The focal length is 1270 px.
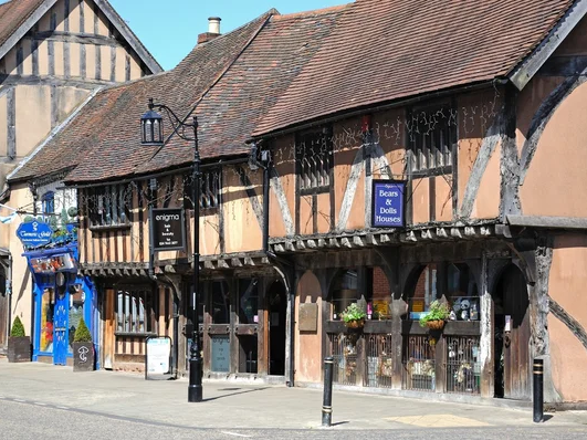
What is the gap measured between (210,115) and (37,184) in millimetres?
8638

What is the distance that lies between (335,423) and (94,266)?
49.9ft

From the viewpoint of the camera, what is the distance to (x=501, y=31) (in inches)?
820

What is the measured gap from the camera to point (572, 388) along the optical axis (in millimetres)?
19857

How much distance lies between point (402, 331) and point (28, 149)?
63.3 feet

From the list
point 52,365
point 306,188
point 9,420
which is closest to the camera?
point 9,420

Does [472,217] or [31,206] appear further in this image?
[31,206]

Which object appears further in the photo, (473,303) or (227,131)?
(227,131)

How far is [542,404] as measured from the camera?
18.1 m

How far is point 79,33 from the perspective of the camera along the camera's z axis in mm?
39591

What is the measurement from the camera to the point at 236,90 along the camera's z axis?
3033 centimetres

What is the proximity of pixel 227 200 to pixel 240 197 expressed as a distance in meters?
0.58

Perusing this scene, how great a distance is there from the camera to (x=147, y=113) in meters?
23.3

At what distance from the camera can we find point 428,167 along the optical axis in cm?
2138

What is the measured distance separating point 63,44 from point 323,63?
1523 centimetres

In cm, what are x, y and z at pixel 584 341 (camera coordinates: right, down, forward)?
(457, 190, 2003)

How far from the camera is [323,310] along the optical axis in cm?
2529

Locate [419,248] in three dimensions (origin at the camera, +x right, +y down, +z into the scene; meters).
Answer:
(2.23, 0.50, 22.49)

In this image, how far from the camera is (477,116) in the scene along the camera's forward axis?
20.3 meters

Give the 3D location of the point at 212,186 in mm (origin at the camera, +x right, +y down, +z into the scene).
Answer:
(-1789, -748, 28187)

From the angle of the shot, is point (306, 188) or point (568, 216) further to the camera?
point (306, 188)

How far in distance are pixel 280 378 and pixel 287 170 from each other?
4482 mm

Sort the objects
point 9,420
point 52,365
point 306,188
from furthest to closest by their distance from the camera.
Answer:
point 52,365
point 306,188
point 9,420
